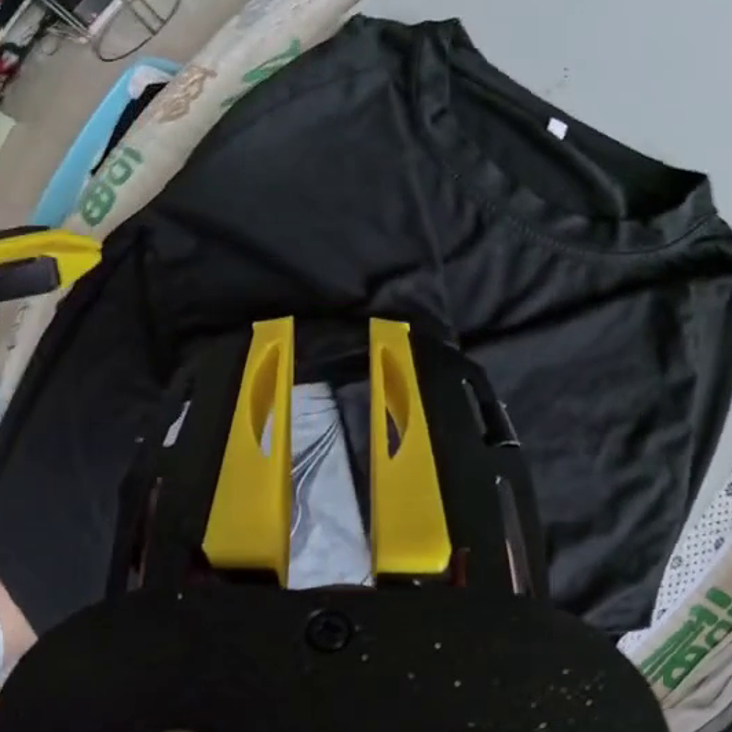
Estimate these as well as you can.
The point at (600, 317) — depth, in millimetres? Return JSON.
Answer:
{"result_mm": 221}
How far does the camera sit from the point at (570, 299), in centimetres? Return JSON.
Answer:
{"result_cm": 22.6}
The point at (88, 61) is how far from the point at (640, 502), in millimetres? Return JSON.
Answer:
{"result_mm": 2011}
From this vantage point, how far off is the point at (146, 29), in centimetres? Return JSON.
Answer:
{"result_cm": 95.9}
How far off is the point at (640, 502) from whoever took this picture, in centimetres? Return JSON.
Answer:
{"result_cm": 21.8}
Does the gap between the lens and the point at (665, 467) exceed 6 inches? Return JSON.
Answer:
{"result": true}
